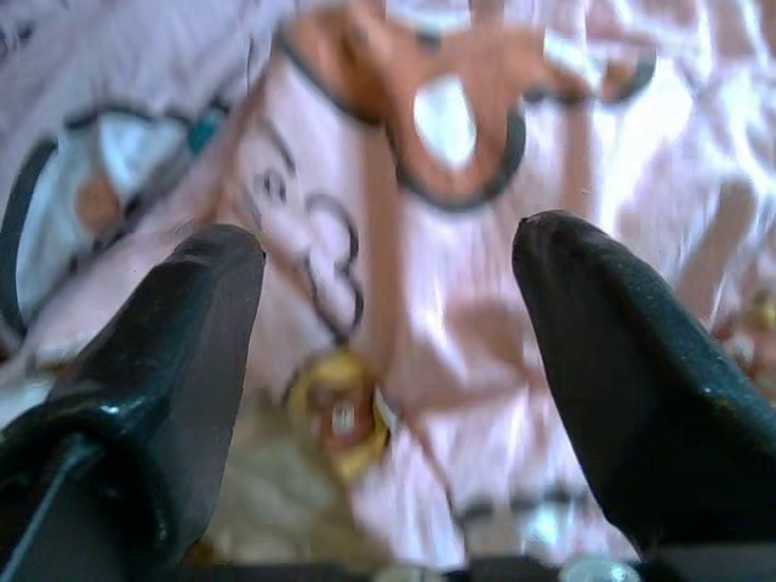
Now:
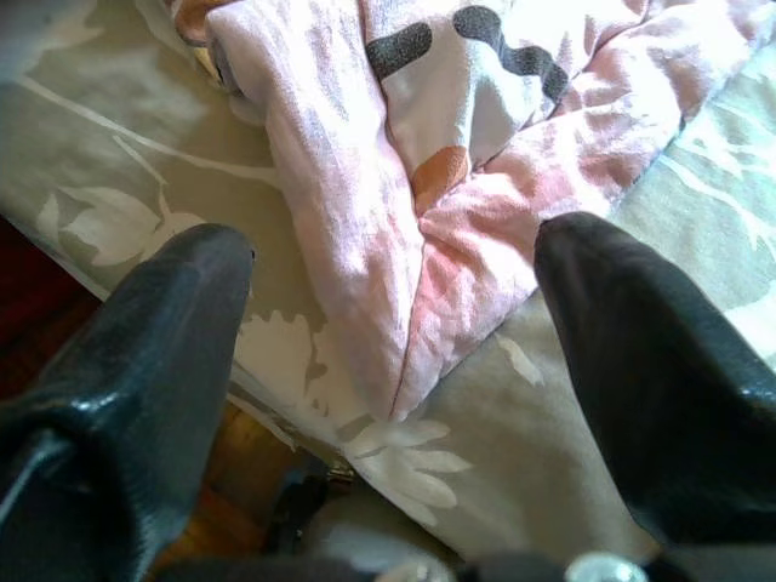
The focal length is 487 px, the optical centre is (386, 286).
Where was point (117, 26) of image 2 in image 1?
[273, 428]
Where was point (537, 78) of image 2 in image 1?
[569, 508]
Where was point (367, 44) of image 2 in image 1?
[451, 509]
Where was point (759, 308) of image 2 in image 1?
out of view
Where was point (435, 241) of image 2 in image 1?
out of view
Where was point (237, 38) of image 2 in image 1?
[370, 529]
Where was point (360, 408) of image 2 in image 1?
out of view
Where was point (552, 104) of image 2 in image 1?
[581, 523]
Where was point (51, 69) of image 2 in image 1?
[230, 455]
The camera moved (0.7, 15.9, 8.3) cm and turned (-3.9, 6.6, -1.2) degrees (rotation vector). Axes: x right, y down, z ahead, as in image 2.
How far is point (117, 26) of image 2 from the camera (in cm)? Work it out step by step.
Same point in image 1: (273, 428)
Lens distortion: small
Without the rotation = (273, 428) rotated by (3.9, -6.6, 1.2) degrees = (212, 394)
Parallax in y = 394 − 26 = 368 px
Pixels from centre = 394 − 286 = 108 px
Depth = (focal length × move down − pixels from centre × move ahead) ÷ parallax = (487 × 15.9 − 108 × 8.3) ÷ 368 = (7743.3 − 896.4) ÷ 368 = 6846.9 ÷ 368 = 18.6 cm
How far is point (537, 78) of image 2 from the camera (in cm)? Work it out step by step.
Same point in image 1: (569, 508)
Lens distortion: small
Without the rotation = (569, 508) rotated by (3.9, -6.6, 1.2) degrees = (499, 465)
Parallax in y = 465 − 78 = 387 px
Pixels from centre = 465 − 286 = 179 px
Depth = (focal length × move down − pixels from centre × move ahead) ÷ parallax = (487 × 15.9 − 179 × 8.3) ÷ 387 = (7743.3 − 1485.7) ÷ 387 = 6257.6 ÷ 387 = 16.2 cm
